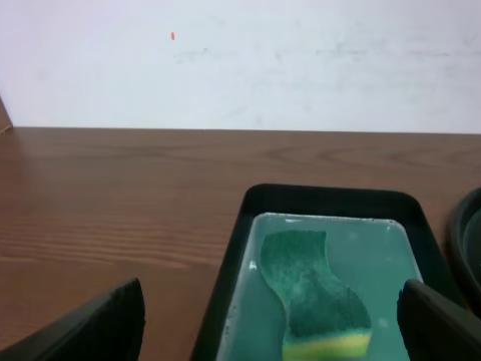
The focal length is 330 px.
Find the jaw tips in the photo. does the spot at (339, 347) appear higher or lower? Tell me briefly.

The spot at (339, 347) is lower in the photo.

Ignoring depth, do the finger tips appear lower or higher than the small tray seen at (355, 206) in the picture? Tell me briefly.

The finger tips are lower in the picture.

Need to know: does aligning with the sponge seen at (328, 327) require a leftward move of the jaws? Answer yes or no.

no

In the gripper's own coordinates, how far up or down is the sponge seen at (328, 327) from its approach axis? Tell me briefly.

Shift 4.8 in down.

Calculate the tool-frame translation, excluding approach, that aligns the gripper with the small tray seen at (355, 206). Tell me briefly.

Move 3.8 in to the right and 4.7 in down.

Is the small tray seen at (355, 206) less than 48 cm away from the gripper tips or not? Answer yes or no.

yes

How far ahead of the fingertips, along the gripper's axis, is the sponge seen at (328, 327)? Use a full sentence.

Along the tool axis, the sponge seen at (328, 327) sits beyond the tool tip by 3.5 in.

